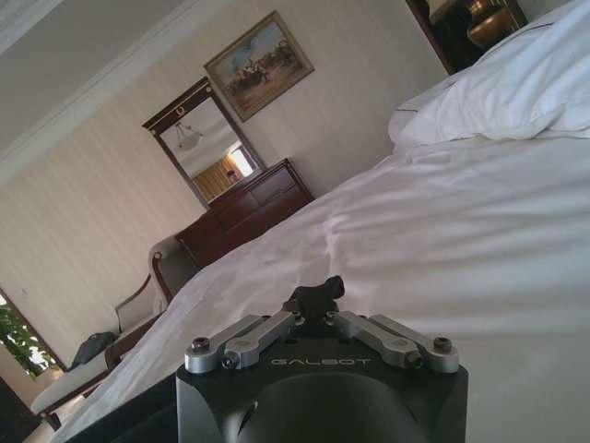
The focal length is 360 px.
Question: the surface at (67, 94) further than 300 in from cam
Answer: Nope.

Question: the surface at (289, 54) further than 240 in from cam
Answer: Nope.

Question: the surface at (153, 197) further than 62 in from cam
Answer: Yep.

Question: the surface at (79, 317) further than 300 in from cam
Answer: Nope.

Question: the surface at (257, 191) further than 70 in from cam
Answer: Yep.

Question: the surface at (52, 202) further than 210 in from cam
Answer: Nope.

